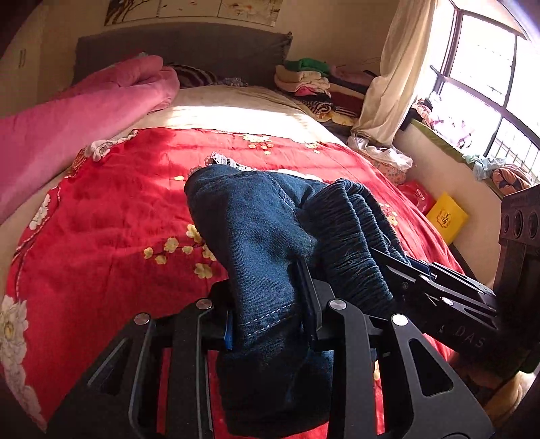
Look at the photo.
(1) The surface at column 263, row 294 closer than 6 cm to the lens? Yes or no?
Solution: No
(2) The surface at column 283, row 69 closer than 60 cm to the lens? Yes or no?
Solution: No
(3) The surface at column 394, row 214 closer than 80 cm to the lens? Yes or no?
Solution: Yes
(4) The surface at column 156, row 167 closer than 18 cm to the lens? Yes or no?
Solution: No
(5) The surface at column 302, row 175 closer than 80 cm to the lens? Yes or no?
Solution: Yes
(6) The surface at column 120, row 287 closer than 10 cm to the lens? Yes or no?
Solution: No
